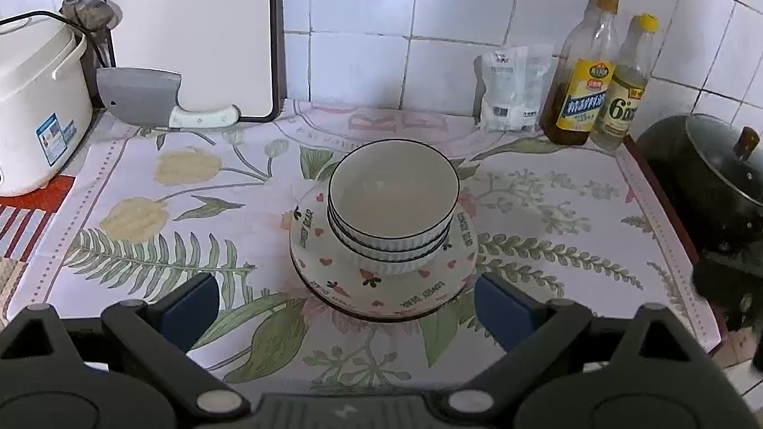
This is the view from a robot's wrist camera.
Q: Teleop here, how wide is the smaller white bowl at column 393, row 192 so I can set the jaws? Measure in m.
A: 0.117
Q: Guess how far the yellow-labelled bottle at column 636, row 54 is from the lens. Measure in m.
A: 0.555
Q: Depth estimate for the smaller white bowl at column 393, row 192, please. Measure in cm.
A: 39.6
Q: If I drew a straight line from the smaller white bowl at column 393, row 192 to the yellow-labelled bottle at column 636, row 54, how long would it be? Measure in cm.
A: 50.5
